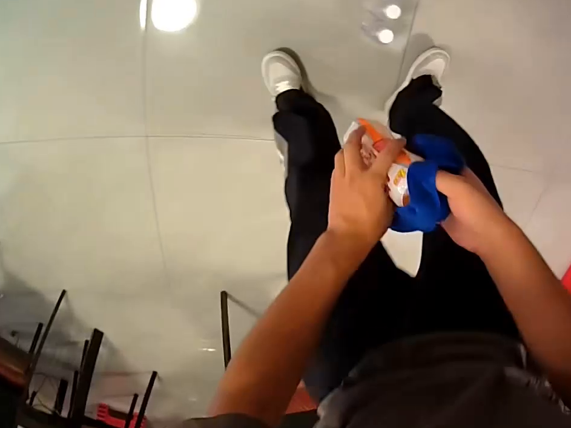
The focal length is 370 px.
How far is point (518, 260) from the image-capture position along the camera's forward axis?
344 millimetres

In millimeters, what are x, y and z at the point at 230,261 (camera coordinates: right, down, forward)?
(-222, 185, 1454)

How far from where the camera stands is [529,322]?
1.101ft

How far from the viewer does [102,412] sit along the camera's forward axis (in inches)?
78.77

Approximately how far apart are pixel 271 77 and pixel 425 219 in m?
0.75

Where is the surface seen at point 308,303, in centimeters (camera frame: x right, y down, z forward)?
(2.3, 9.4, 38.3)

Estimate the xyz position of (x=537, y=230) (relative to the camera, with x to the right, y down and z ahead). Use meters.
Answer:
(1.199, 0.065, 1.490)

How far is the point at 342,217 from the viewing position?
17.86 inches

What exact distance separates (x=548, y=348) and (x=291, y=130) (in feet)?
2.60

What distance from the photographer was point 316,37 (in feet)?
3.50

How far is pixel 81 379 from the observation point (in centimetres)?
152.0

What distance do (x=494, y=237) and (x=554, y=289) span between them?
93 millimetres

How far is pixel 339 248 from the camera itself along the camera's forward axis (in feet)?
1.44

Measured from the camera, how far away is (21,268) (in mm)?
1552

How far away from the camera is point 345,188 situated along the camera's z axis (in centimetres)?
46.2
